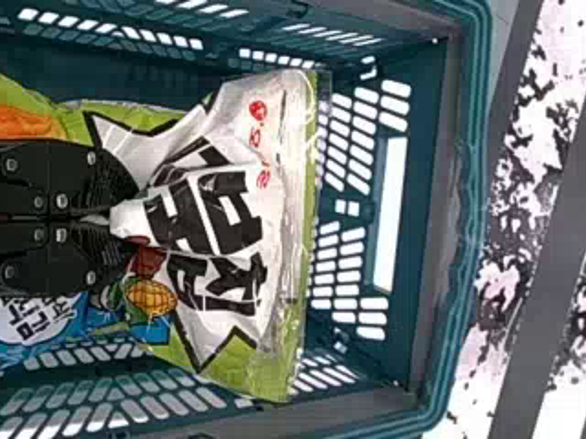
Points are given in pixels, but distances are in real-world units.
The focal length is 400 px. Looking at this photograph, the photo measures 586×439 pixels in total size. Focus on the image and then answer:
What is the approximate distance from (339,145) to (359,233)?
0.203 feet

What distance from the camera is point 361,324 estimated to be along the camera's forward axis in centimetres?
24.5

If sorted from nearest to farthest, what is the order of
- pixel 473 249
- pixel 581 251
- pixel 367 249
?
pixel 473 249 → pixel 367 249 → pixel 581 251

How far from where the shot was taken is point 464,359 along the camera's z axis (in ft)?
5.341

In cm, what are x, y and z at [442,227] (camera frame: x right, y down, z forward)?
(6.9, 0.4, 19.0)

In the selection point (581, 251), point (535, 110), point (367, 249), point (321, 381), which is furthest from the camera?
point (581, 251)

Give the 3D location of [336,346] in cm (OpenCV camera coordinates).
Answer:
(2.8, 8.4, 26.4)

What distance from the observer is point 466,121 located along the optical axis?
18.2 centimetres

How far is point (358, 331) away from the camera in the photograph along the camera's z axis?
249 mm

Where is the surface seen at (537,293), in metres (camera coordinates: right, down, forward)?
(1.052, 0.321, 1.787)

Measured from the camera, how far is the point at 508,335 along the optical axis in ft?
5.702

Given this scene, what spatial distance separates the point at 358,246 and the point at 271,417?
113 mm

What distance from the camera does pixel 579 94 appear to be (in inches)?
67.53

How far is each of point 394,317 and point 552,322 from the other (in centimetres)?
203.3

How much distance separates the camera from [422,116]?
0.202 m

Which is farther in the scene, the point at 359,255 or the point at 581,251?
the point at 581,251

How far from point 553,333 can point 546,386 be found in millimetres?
260

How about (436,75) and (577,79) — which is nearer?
(436,75)

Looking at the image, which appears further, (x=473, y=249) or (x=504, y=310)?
(x=504, y=310)

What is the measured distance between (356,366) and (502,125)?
1.559 metres

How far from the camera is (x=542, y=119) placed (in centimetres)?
163.6

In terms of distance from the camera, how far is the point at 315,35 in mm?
203

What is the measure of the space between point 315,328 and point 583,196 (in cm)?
200.5
